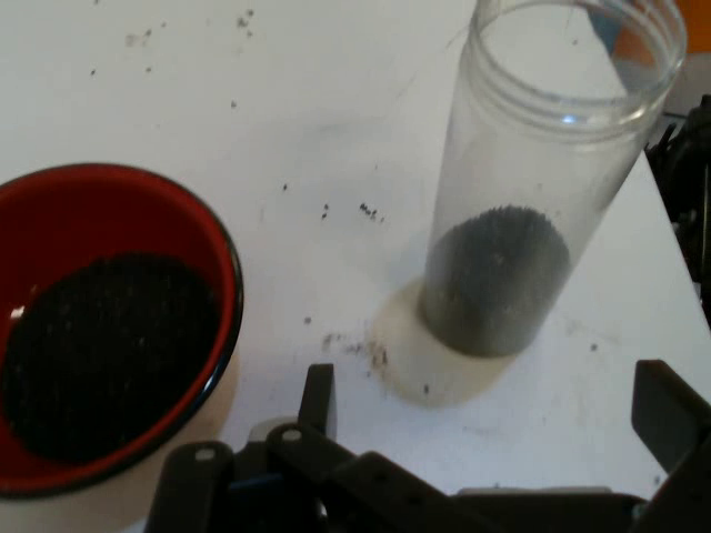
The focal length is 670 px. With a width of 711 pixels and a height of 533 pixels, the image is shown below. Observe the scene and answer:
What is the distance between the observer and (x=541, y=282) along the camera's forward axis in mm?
270

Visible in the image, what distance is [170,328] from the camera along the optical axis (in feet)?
1.033

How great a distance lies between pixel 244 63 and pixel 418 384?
0.245 meters

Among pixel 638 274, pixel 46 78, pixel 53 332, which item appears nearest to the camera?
pixel 53 332

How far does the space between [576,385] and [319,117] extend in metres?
0.219

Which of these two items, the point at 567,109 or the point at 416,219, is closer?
the point at 567,109

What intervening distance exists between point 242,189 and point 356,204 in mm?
68

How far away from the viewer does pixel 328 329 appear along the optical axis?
348 mm

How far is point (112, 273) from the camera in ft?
1.106

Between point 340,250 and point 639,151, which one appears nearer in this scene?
point 639,151

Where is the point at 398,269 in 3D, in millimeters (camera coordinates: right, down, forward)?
(23, 2, 365)

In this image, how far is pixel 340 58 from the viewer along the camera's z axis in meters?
0.445

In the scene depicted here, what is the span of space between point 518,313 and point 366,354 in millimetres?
84

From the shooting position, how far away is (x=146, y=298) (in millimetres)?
324

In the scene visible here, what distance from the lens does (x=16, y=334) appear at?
33.8cm

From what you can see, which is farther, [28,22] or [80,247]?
[28,22]

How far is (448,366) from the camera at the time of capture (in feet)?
1.102

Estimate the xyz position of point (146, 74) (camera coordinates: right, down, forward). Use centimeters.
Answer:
(-13.6, -12.5, 44.1)

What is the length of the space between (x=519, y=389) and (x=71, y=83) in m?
0.336

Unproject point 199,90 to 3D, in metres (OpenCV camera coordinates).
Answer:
(-0.100, -0.113, 0.433)

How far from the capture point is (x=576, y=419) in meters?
0.321

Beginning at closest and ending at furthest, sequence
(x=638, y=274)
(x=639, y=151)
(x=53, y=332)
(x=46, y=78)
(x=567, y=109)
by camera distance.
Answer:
(x=567, y=109)
(x=639, y=151)
(x=53, y=332)
(x=638, y=274)
(x=46, y=78)
